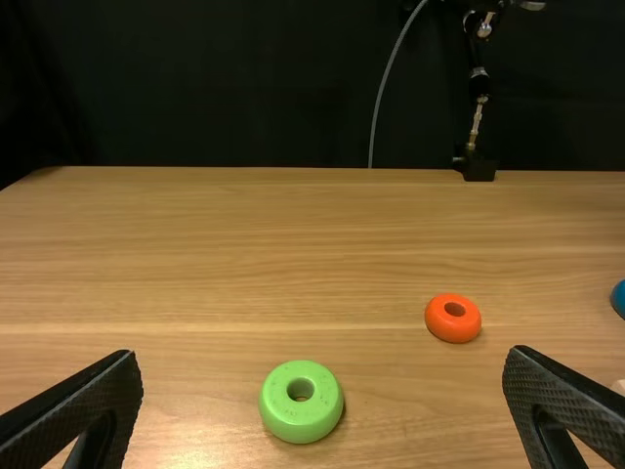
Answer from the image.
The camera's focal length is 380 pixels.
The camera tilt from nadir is 59 deg.
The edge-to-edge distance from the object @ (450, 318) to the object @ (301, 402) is 4 inches.
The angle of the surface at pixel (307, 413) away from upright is 86 deg.
